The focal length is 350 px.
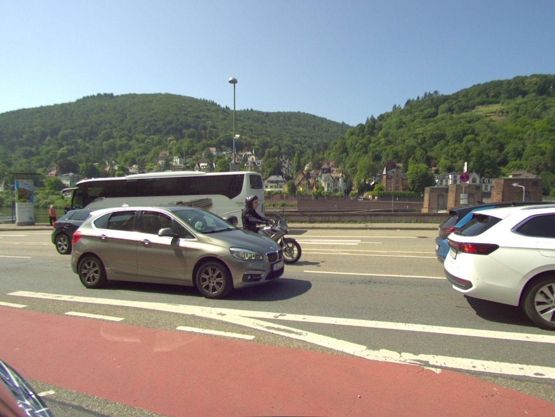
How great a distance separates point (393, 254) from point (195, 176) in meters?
13.4

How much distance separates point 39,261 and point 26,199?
2346 centimetres

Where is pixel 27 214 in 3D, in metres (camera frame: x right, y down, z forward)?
(-20.64, 0.51, 29.33)

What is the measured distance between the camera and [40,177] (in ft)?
98.4

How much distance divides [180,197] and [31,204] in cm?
1721

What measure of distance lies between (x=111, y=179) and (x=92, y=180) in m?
1.34

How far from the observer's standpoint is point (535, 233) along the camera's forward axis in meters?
4.10

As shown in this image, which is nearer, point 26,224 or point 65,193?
point 65,193

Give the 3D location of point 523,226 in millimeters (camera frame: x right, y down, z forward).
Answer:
(3002, 208, 4129)

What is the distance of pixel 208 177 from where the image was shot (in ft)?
66.9

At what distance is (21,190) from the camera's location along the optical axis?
29032mm

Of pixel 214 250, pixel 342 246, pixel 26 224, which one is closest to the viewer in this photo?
pixel 214 250

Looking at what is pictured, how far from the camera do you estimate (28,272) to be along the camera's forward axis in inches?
334

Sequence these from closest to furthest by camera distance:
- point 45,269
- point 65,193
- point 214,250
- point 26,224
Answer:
point 214,250
point 45,269
point 65,193
point 26,224

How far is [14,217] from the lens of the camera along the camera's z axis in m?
32.1

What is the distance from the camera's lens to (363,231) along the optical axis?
66.9 ft

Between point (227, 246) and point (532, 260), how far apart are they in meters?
4.18

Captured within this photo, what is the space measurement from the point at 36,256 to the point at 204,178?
32.6 feet

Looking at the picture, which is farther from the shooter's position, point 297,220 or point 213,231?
point 297,220

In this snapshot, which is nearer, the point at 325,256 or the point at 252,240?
the point at 252,240

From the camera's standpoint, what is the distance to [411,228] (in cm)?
2011

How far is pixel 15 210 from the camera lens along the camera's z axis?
2906 centimetres

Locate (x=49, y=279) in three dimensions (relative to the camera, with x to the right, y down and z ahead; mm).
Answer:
(-4790, 1449, 7432)
